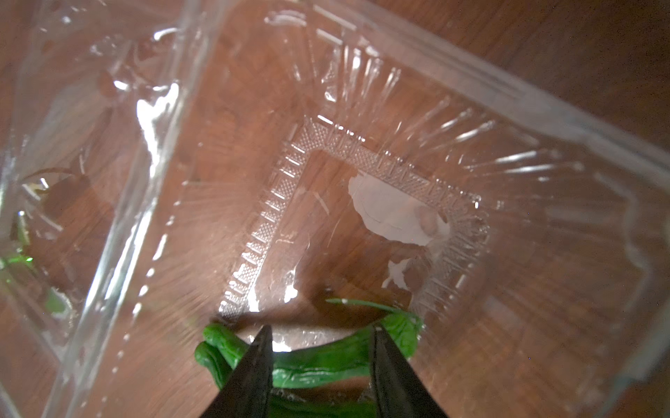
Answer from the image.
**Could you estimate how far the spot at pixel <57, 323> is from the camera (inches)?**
4.9 inches, roughly.

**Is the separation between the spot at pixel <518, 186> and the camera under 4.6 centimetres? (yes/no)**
no

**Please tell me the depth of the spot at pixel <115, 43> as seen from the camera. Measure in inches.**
Maybe 4.0 inches.

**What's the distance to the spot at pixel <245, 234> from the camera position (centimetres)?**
11.2 centimetres.

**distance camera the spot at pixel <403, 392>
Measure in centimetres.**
6.2 centimetres or so.

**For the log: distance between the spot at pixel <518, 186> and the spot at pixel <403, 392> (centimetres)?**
Straight line: 9.2 centimetres.

